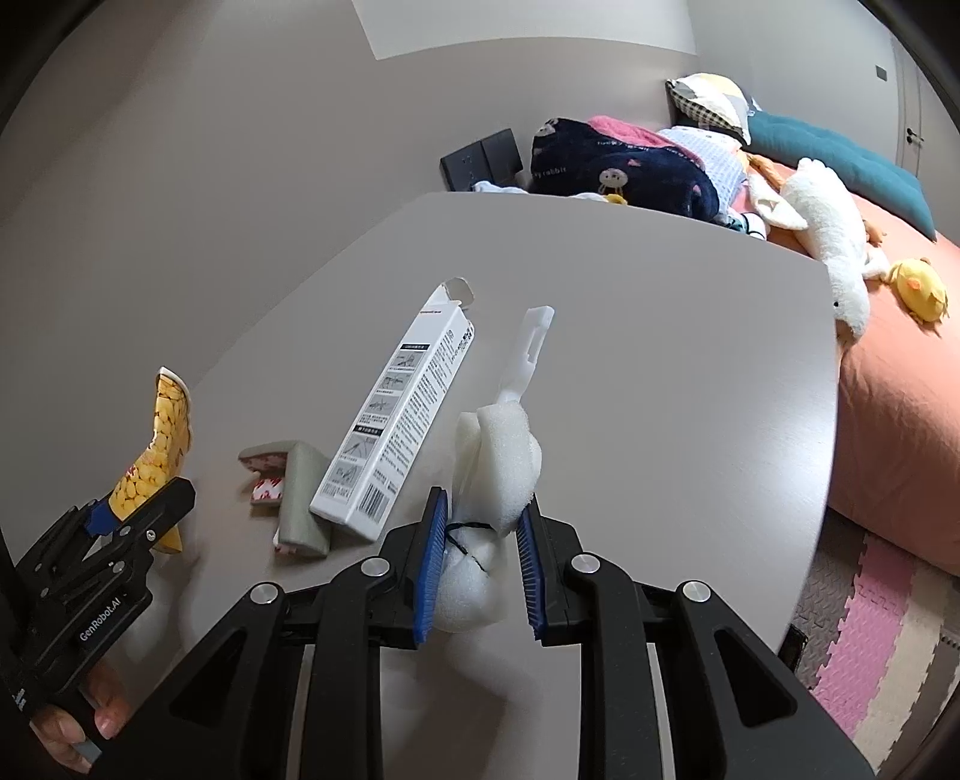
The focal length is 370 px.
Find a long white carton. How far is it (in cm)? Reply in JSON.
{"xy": [371, 464], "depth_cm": 16.1}
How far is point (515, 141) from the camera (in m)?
0.529
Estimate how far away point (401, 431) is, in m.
0.176
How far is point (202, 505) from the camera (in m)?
0.210
